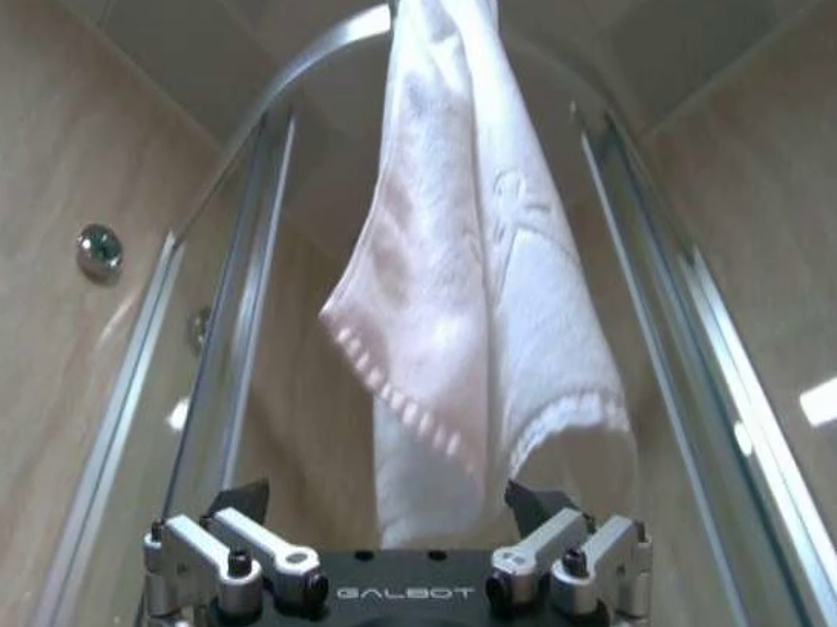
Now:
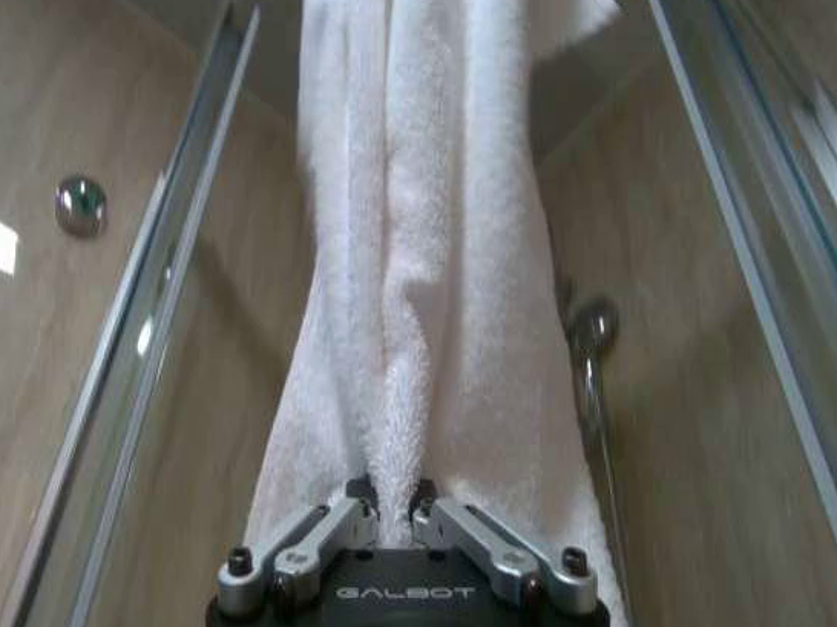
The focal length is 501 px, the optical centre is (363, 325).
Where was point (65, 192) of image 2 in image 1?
[86, 240]
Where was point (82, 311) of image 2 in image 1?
[97, 351]
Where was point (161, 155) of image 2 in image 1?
[168, 215]
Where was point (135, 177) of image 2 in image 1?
[145, 231]
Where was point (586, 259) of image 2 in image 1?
hidden
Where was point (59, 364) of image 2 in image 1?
[77, 397]
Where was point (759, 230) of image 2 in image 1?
[668, 353]
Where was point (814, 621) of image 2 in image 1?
out of view
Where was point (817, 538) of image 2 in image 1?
[695, 577]
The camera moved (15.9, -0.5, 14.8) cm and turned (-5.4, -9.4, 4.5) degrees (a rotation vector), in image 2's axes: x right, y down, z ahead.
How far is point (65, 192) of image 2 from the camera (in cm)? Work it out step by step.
Match in image 1: (86, 240)
Lens distortion: small, but non-square pixels can throw off triangulation
Estimated depth ≈ 96.1 cm
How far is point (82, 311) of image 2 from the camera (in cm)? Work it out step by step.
Match in image 1: (97, 351)
Lens distortion: small
Corrected for the turn = (97, 351) rotated by (5.4, 9.4, -4.5) degrees = (196, 320)
Parallax in x = 196 - 82 = 114 px
Pixels from centre = 196 - 363 = -167 px
Depth = (focal length * move right - pixels from centre * move ahead) / parallax = (501 * 15.9 - (-167) * 14.8) / 114 = (7965.9 - (-2471.6)) / 114 = 10437.5 / 114 = 91.6 cm
